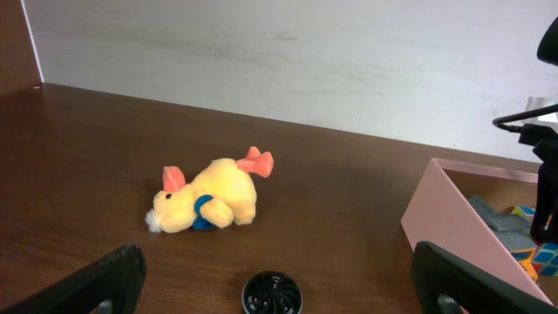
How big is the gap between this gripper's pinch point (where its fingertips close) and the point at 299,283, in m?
0.205

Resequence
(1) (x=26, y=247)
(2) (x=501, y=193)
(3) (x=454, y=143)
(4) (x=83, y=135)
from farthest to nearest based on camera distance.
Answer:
(3) (x=454, y=143)
(4) (x=83, y=135)
(2) (x=501, y=193)
(1) (x=26, y=247)

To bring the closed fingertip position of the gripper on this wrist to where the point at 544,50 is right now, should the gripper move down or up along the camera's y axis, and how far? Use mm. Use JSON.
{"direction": "up", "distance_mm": 128}

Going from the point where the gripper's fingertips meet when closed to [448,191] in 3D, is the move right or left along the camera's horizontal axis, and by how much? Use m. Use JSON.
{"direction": "right", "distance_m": 0.175}

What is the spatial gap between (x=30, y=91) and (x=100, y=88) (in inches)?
4.81

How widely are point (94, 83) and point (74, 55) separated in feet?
0.208

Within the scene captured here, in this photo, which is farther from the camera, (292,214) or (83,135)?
(83,135)

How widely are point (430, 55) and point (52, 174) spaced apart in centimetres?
63.9

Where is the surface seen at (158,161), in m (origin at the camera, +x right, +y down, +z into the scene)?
(-0.183, 0.006, 0.423)

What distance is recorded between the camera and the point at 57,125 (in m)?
0.470

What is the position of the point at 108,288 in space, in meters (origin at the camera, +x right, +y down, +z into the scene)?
(-0.047, 0.035, 0.076)

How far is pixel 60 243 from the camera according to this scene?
0.911 ft

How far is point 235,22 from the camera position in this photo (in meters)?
0.528

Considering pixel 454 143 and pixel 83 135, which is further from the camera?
pixel 454 143

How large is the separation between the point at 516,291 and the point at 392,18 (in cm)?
54.6

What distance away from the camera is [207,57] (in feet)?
1.847

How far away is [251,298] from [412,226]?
0.733 feet

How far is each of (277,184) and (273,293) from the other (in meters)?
0.194

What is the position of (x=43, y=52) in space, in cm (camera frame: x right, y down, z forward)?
(-49.9, -22.1, 58.9)

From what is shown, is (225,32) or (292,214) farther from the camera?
(225,32)

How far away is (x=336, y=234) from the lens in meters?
0.346

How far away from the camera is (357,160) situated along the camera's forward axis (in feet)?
1.679

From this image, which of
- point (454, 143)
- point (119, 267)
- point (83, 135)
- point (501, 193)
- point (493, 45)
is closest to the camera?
point (119, 267)

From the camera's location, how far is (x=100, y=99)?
1.895 ft

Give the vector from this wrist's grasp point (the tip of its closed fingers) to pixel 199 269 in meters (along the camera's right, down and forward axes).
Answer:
(-0.079, 0.076, 0.181)

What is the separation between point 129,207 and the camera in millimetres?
334

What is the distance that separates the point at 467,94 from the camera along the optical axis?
1.842 feet
